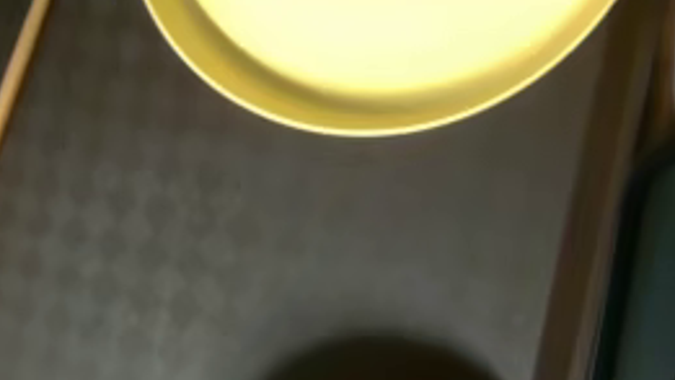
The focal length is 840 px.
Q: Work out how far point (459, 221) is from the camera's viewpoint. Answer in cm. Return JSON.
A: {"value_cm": 29.5}
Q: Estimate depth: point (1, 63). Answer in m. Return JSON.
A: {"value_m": 0.340}
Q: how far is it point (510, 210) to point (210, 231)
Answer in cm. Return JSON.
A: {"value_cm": 10.9}
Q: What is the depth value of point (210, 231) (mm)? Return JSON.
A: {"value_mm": 318}
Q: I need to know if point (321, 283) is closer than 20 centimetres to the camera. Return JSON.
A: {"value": false}
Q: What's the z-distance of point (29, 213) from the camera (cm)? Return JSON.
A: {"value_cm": 33.8}
